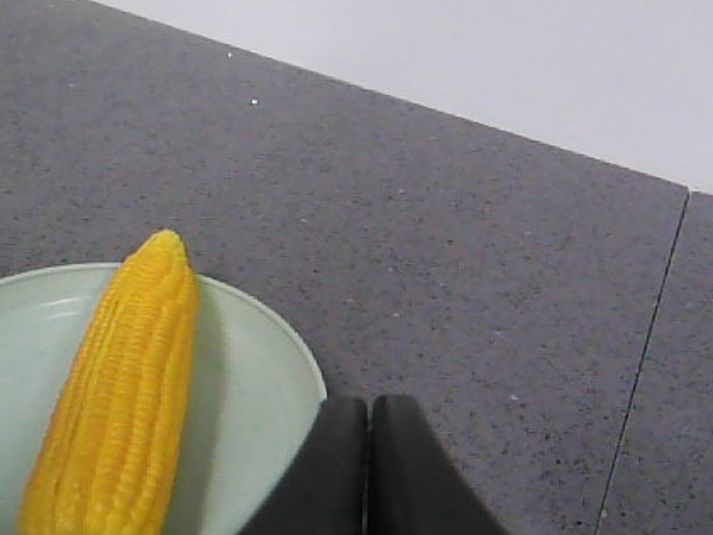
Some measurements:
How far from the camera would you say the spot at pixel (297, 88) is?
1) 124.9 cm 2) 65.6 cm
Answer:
2)
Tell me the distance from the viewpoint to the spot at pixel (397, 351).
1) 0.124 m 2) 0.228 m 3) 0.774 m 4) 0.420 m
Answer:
4)
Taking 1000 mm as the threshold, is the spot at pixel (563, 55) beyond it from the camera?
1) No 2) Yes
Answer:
1)
